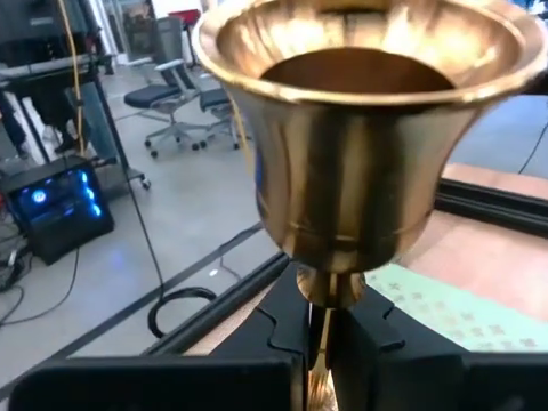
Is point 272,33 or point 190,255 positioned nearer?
point 272,33

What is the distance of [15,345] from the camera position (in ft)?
5.287

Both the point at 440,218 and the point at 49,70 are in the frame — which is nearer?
the point at 440,218

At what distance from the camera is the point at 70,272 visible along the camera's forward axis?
203.9cm

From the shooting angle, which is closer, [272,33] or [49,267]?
[272,33]

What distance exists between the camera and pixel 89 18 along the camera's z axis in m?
2.211

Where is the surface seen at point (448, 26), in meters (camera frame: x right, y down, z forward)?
(0.032, -0.033, 0.067)

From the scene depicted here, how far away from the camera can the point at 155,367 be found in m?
0.035

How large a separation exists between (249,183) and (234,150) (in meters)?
0.738

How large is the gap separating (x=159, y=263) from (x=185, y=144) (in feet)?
6.233

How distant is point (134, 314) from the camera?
1.695m

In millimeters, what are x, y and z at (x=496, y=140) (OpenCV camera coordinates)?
(1719, -500, 2846)

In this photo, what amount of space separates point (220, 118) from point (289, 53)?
3585mm

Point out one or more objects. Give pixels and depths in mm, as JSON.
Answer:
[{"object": "cup", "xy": [362, 127], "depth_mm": 45}]

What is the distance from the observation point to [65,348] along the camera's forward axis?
1.557 meters

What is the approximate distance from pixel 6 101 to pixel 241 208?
1647 mm

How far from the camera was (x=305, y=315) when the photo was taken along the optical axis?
71 millimetres

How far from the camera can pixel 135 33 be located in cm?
340.5
